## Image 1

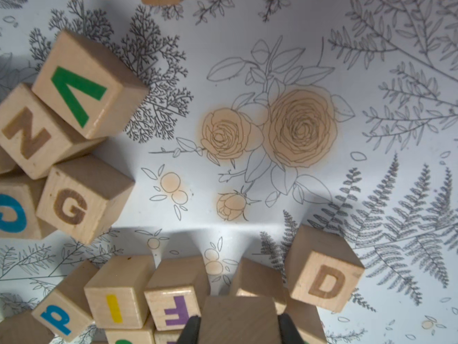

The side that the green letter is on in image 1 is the left.
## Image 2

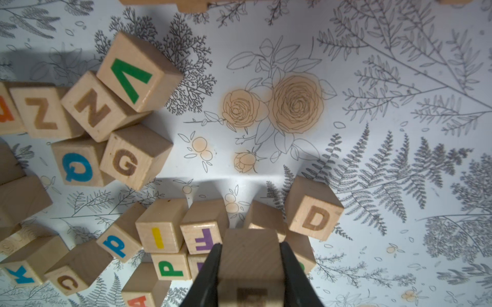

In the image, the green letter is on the left.
